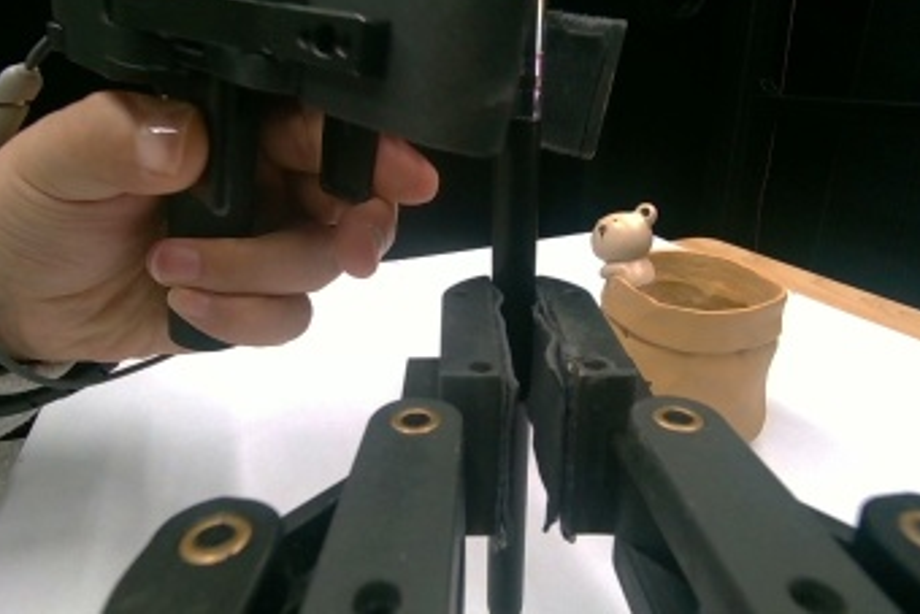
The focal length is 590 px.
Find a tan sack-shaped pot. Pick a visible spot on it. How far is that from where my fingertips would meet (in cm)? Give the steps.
Where the fingertips would meet: at (508, 323), depth ≈ 11.2 cm
Tan sack-shaped pot: at (696, 323), depth ≈ 23.0 cm
Ahead = object depth - fingertip depth = 23.0 - 11.2 = 11.8 cm
Right of the fingertips ≈ 8.3 cm
Down from the fingertips ≈ 0.7 cm
Total distance = √(ahead² + right² + down²) = √(11.8² + 8.3² + 0.7²) = 14.4 cm
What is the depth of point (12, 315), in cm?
17.5
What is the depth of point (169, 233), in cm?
17.5
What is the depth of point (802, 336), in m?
0.376
